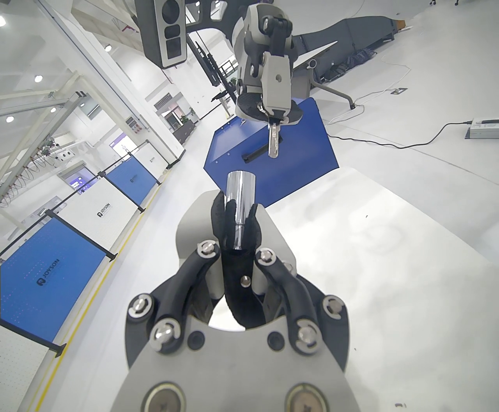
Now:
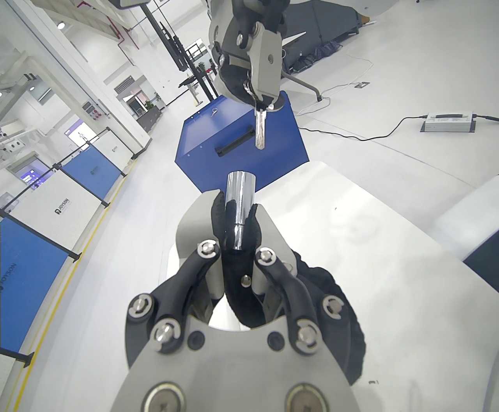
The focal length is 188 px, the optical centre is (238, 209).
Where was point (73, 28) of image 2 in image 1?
[118, 50]
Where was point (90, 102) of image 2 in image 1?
[133, 117]
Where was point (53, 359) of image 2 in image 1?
[83, 352]
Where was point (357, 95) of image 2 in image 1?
[394, 101]
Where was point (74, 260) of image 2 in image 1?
[110, 259]
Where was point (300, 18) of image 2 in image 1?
[332, 28]
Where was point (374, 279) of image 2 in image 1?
[408, 293]
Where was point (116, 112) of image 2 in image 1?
[155, 126]
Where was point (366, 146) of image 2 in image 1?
[404, 153]
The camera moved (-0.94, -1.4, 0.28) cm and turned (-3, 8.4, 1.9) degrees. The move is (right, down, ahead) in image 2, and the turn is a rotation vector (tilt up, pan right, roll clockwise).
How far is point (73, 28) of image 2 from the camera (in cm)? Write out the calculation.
In image 1: (118, 50)
Lens distortion: too large to triangulate
Depth by eye ≈ 459.1 cm
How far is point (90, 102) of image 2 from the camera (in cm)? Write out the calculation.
In image 1: (133, 117)
Lens distortion: too large to triangulate
Depth by eye ≈ 473.1 cm
